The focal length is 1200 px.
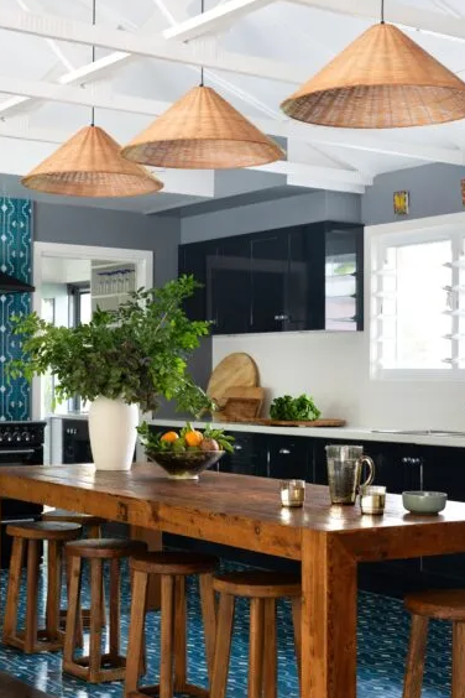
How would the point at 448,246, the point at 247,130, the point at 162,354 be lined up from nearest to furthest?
1. the point at 247,130
2. the point at 162,354
3. the point at 448,246

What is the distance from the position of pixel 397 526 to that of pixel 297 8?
12.7ft

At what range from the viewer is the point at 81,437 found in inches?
372

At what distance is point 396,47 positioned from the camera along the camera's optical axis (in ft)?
11.5

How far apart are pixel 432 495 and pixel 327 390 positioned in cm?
467

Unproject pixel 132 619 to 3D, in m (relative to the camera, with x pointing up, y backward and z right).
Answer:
(-1.05, -4.63, -0.39)

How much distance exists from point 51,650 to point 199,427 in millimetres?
1718

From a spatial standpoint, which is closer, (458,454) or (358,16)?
(358,16)

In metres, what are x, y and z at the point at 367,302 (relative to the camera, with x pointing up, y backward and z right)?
(0.32, -8.29, 0.93)

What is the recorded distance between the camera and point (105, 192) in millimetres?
5471

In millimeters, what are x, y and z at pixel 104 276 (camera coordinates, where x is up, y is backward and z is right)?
(615, -10221, -1090)

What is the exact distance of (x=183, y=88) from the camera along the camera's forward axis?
7693mm

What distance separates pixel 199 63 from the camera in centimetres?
517

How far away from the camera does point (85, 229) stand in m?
9.12

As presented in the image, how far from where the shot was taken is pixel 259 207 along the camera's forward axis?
29.7 feet

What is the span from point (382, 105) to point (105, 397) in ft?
6.53

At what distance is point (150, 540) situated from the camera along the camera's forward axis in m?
6.44

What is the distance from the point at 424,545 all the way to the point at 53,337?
2.14 m

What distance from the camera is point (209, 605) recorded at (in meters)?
4.61

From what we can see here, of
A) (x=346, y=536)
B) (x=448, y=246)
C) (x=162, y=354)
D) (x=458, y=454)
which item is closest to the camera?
(x=346, y=536)

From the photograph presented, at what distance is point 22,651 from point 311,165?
12.5 feet

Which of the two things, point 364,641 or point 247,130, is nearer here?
point 247,130

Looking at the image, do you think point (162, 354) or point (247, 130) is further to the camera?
point (162, 354)
